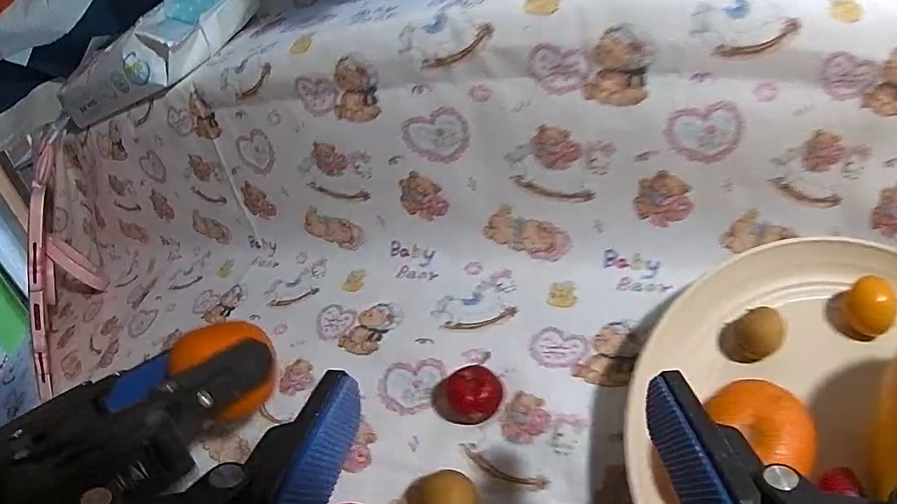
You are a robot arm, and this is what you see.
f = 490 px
Input: Which side of the image centre has room free of the cream plate at (830, 371), right or left?
A) right
B) left
Output: B
Input: If this image were split down the middle into two tiles, which tile would lack the part of the cream plate at (830, 371), right or left?
A) left
B) right
Output: A
